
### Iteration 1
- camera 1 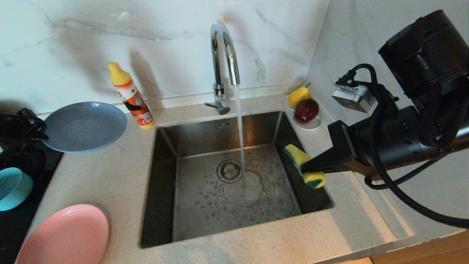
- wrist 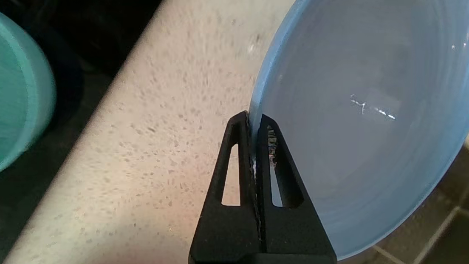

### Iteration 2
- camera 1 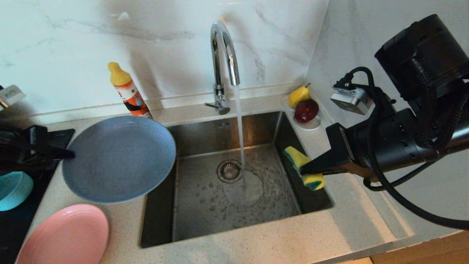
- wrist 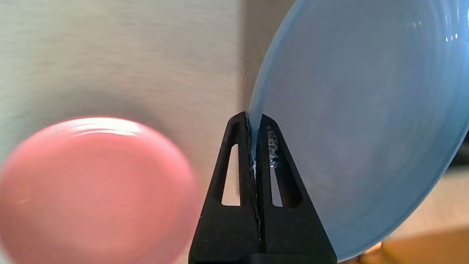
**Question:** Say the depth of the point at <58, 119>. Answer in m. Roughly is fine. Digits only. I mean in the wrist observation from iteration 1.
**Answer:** 0.22

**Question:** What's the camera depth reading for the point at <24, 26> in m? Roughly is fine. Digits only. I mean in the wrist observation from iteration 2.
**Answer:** 0.25

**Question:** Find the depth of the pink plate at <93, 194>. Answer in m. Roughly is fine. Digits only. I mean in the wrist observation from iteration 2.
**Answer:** 0.30

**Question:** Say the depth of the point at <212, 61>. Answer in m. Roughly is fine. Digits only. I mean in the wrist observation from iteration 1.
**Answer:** 0.24

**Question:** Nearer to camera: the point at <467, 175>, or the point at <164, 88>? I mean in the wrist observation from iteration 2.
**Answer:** point at <164, 88>

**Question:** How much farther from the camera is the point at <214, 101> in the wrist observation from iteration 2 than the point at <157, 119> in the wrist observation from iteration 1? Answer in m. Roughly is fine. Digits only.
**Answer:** 0.09

